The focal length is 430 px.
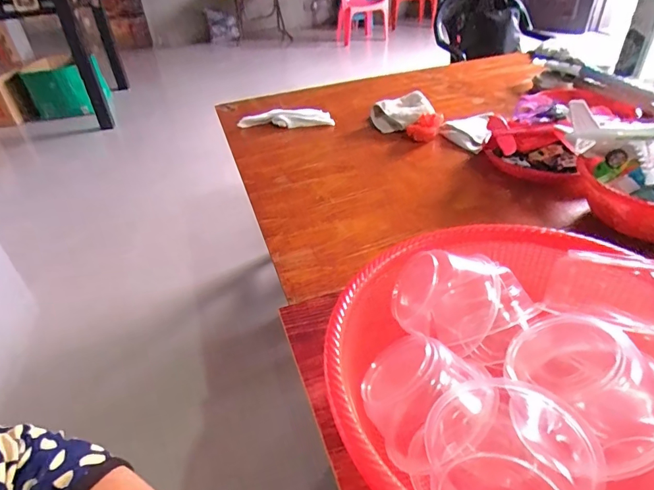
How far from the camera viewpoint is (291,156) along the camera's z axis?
960 mm

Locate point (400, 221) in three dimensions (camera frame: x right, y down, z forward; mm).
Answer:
(127, -40, 734)

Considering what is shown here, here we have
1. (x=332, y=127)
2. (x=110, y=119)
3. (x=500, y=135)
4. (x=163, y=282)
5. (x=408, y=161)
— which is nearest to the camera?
(x=500, y=135)

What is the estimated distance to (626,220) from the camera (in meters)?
0.622

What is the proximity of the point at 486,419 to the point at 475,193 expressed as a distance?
521 millimetres

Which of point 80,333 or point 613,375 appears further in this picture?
point 80,333

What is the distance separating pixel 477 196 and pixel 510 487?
0.547 meters

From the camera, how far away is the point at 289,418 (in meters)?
1.084

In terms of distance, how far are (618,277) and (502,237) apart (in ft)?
0.374

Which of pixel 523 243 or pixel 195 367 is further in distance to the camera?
pixel 195 367

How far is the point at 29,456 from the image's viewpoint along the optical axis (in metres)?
0.281

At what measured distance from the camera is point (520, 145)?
800 millimetres

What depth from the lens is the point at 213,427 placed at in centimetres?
110.9

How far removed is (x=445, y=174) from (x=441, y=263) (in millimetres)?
449

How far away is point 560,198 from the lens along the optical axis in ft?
2.426

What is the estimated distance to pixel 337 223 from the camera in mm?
738

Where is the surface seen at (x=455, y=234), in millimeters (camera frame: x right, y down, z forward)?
(146, -12, 488)

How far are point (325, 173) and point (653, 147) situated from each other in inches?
21.90

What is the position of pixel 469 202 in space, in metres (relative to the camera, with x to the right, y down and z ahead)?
(0.257, -0.076, 0.771)

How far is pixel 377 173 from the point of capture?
34.76 inches

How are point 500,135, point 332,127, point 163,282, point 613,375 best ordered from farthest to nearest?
1. point 163,282
2. point 332,127
3. point 500,135
4. point 613,375

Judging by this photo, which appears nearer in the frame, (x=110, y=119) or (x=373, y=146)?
(x=373, y=146)

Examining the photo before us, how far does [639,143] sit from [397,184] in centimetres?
38.6
